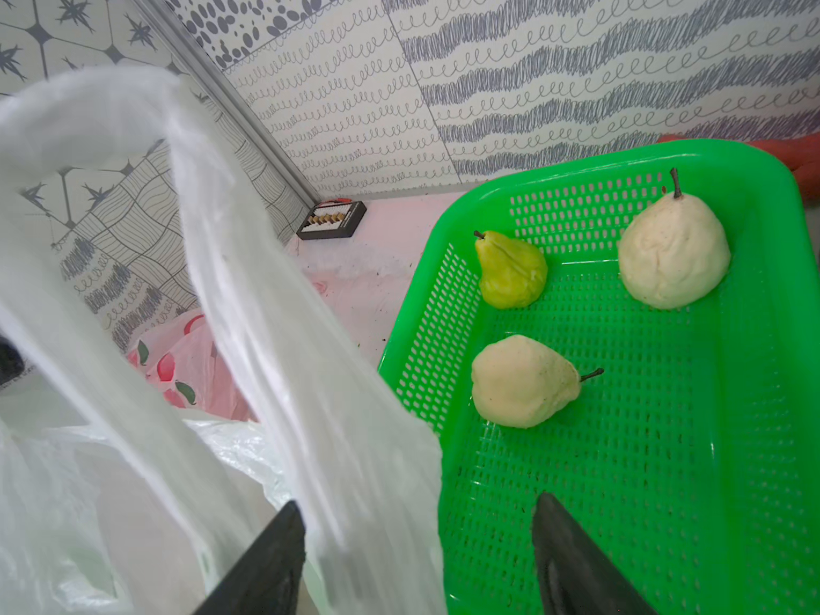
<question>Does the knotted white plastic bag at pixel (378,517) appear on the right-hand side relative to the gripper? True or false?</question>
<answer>false</answer>
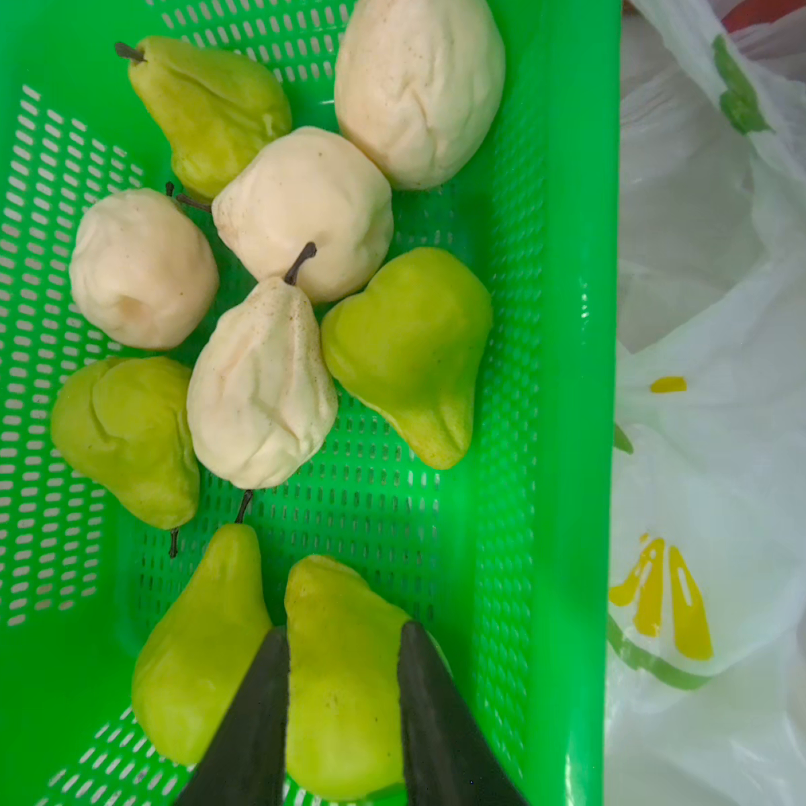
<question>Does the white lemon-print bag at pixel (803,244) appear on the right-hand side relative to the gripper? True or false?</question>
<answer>true</answer>
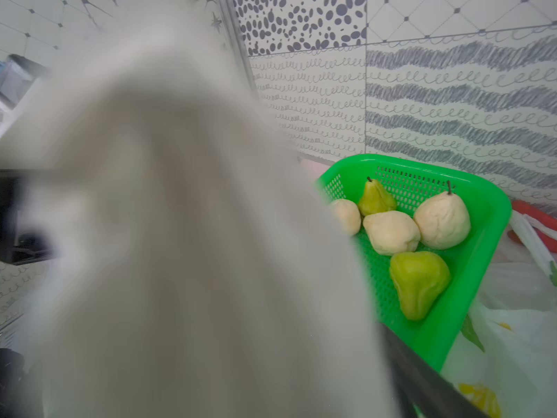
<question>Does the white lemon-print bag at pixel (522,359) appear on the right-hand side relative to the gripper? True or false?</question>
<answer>true</answer>
